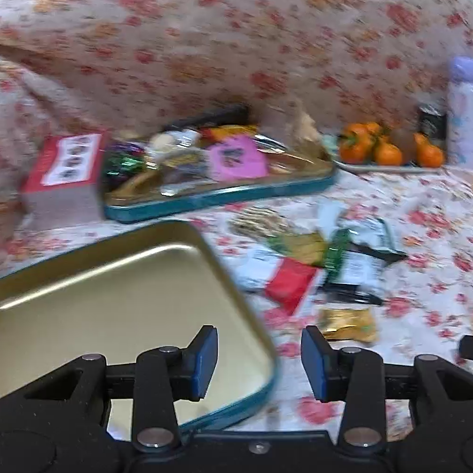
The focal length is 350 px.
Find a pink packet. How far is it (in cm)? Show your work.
Location: (237, 156)
Endpoints: (209, 160), (264, 154)
Size in the image = √((264 − 209)² + (160 − 154)²) = 55 px
Real size ≈ 7.0 cm
Depth = focal length × real size ÷ size in the image = 350 × 7.0 ÷ 55 = 44.5 cm
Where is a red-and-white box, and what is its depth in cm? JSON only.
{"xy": [62, 194], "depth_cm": 36.7}
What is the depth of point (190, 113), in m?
0.535
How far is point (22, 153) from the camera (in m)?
0.385
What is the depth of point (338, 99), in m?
0.531
